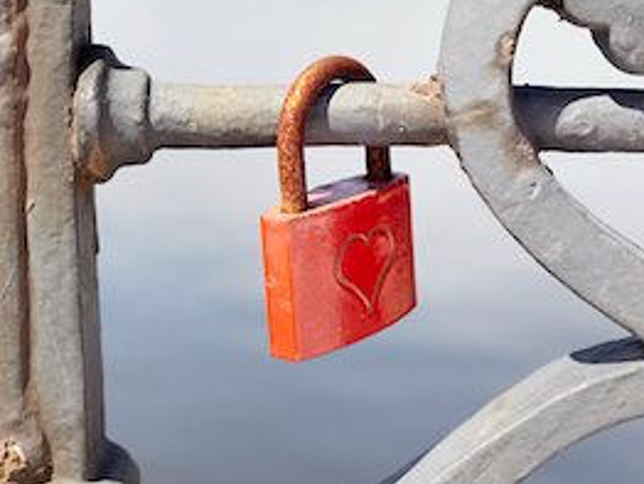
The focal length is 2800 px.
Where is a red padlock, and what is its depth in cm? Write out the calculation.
Pixel: (333, 237)
Edges: (328, 57), (337, 347)
Size in the image = √((337 − 328)² + (347 − 57)²) = 290 px
True size ≈ 6.8 cm
Depth = focal length × true size / size in the image = 2800 × 6.8 / 290 = 65.7 cm
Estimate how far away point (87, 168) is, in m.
0.65
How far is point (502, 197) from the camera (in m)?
0.63
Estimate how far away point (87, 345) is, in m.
0.67
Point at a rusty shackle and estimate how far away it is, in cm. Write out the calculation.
Pixel: (298, 126)
Edges: (293, 212), (335, 57)
Size in the image = √((335 − 293)² + (212 − 57)²) = 161 px
True size ≈ 3.7 cm
Depth = focal length × true size / size in the image = 2800 × 3.7 / 161 = 64.3 cm
